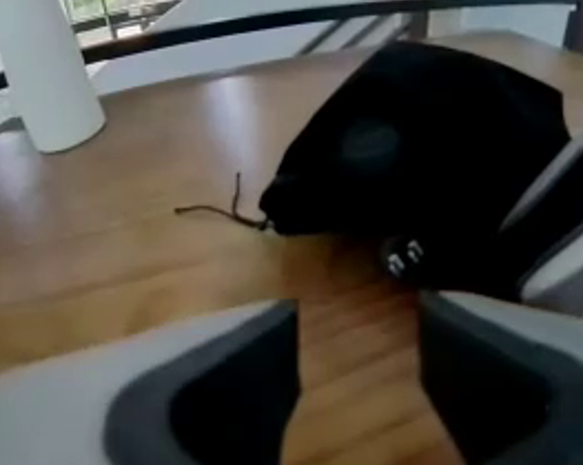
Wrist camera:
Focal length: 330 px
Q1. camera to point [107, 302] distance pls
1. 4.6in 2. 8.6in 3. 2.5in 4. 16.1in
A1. 2.

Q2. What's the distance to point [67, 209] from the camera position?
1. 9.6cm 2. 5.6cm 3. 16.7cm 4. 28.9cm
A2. 4.

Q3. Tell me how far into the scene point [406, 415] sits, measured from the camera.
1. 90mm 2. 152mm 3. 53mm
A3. 2.

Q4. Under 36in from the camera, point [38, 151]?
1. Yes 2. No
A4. 1.

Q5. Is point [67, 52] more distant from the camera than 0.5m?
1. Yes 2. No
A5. 2.

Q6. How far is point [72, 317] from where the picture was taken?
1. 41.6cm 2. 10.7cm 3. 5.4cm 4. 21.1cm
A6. 4.

